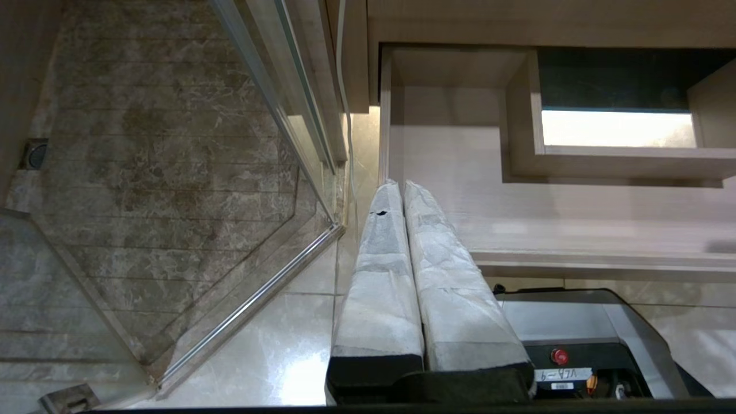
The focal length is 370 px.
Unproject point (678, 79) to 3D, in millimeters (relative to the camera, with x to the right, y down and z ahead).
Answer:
(572, -234, 664)

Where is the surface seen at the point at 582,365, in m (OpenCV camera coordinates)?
(0.330, 0.233, 0.550)

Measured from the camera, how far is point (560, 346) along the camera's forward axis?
55.6 centimetres

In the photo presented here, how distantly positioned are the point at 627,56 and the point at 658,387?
55.7 cm

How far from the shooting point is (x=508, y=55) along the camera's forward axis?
1.838 feet

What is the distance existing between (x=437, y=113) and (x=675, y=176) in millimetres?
415

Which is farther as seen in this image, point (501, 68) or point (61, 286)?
point (61, 286)

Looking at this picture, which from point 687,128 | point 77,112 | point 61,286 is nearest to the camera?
point 687,128

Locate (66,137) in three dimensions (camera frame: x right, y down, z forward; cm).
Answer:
(-66.5, -16.3, 84.8)

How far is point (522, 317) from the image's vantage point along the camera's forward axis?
56.7cm

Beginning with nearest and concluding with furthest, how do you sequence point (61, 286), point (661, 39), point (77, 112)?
point (661, 39), point (61, 286), point (77, 112)

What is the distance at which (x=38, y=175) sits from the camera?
2.704 ft

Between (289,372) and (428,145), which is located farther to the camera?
(289,372)

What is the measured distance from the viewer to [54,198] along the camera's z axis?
31.85 inches

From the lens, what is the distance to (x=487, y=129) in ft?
2.109

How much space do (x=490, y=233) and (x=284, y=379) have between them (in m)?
0.481

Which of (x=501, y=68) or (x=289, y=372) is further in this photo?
(x=289, y=372)

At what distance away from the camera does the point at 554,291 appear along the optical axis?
58.1 centimetres

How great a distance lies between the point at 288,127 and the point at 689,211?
0.673m

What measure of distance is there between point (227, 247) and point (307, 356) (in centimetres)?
27.5

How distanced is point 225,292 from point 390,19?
23.11 inches

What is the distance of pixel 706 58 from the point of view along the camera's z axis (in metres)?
0.618

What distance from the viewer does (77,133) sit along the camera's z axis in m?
0.850
